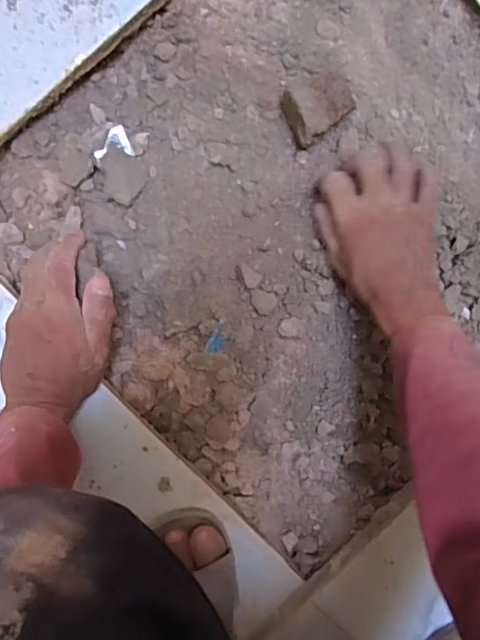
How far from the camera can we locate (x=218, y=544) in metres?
0.496

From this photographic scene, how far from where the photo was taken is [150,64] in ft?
1.786

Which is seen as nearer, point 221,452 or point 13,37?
point 13,37

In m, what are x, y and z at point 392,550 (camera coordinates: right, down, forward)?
(0.149, 0.224, 0.511)

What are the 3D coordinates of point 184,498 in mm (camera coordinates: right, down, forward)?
(-53, 173, 517)

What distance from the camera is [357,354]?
1.862 feet

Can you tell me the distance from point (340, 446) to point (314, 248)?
0.206 meters

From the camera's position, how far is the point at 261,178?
54.5cm

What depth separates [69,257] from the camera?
1.486 ft

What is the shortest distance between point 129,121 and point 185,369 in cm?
24.3

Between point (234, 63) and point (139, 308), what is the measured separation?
25.3cm

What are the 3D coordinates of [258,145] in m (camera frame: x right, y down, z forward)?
(0.019, -0.169, 0.552)

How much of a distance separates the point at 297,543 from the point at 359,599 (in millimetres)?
81

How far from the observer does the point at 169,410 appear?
21.79 inches

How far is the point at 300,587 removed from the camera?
1.712 feet

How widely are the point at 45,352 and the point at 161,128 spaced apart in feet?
0.798

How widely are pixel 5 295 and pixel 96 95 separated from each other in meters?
0.209

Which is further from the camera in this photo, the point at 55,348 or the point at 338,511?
the point at 338,511

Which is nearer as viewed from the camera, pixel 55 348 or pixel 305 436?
pixel 55 348

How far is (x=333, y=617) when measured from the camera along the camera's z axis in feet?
1.680

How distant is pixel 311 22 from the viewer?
1.813ft
